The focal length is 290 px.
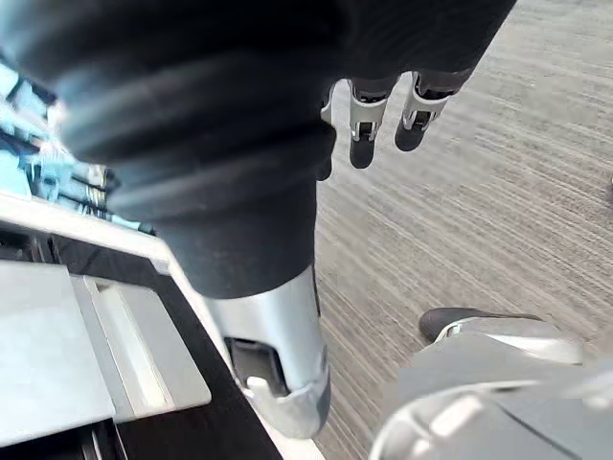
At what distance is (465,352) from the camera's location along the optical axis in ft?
0.644

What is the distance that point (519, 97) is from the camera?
0.550 m

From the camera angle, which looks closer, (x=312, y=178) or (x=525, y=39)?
(x=312, y=178)

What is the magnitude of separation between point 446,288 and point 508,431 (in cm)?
43.4

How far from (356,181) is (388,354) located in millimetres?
385

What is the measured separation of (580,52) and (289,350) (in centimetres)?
77.8

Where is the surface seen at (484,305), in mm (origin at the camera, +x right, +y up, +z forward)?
(324, -111, 504)

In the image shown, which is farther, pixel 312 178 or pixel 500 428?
pixel 500 428

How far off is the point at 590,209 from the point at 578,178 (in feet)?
0.183

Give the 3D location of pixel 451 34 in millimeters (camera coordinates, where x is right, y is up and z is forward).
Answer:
(33, 44, 61)

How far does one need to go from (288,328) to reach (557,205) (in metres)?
0.612

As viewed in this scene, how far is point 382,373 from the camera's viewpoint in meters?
0.559

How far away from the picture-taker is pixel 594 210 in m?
0.458

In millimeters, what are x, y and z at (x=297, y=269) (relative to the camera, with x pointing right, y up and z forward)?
(0, -7, 67)

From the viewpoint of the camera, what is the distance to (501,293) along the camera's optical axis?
0.497m

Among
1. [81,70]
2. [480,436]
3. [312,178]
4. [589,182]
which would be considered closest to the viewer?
[81,70]

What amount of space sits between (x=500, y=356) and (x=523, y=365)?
0.045 ft

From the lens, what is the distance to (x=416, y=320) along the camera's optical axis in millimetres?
549

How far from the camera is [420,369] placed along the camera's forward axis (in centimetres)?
19.3

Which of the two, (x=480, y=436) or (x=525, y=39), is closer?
(x=480, y=436)

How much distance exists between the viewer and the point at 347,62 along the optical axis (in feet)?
0.196

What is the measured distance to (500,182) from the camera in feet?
1.754

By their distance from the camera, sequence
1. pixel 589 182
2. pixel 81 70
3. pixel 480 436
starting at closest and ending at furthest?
pixel 81 70 → pixel 480 436 → pixel 589 182
